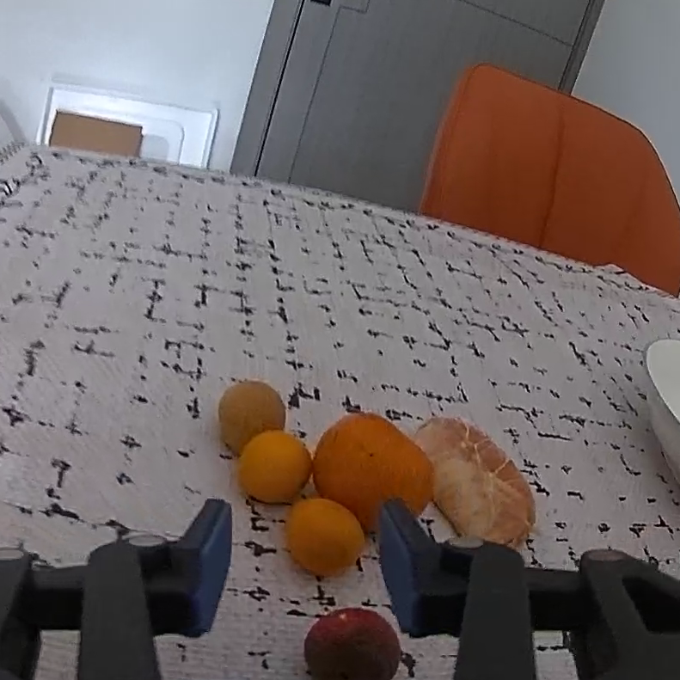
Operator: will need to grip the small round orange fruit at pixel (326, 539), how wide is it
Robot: 25 mm
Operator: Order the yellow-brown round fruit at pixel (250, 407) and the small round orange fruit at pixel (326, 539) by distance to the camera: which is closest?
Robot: the small round orange fruit
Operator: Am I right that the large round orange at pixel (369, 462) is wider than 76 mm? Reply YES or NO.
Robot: NO
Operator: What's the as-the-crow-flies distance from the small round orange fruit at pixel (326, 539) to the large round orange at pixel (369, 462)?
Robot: 30 mm
